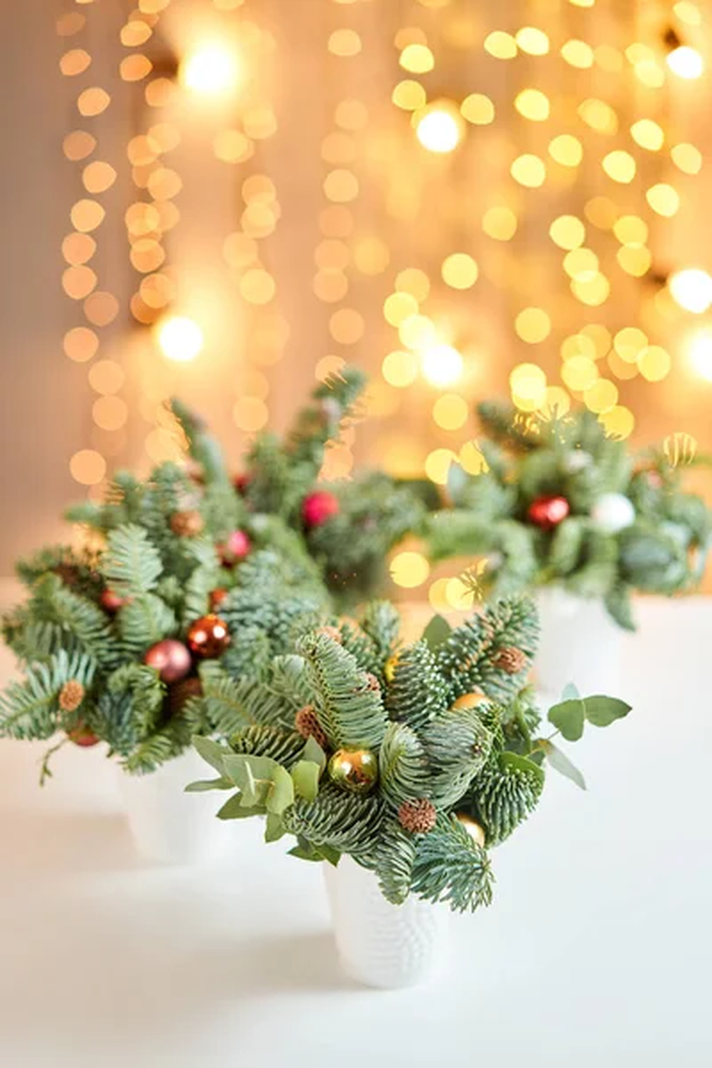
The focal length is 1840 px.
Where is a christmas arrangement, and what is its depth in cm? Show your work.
Location: (396, 744)
Opposite edges: (200, 752), (627, 712)
Span in pixels = sqrt((627 - 200)^2 + (752 - 712)^2) = 429 px
Actual span: about 25.6 cm
Depth = focal length * actual span / span in pixels = 1840 * 25.6 / 429 = 109.8 cm
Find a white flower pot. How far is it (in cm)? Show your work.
Location: (383, 930)
Opposite edges: (324, 874), (435, 974)
Span in pixels = sqrt((435 - 324)^2 + (974 - 874)^2) = 149 px
Actual span: about 9.3 cm
Depth = focal length * actual span / span in pixels = 1840 * 9.3 / 149 = 114.8 cm
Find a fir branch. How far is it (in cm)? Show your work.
Location: (342, 695)
Opposite edges: (310, 634), (369, 748)
Span in pixels = sqrt((369 - 310)^2 + (748 - 634)^2) = 128 px
Actual span: about 7.6 cm
Depth = focal length * actual span / span in pixels = 1840 * 7.6 / 128 = 109.2 cm
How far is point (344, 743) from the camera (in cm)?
110.0
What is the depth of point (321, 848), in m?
1.09
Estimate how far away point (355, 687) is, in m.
1.08
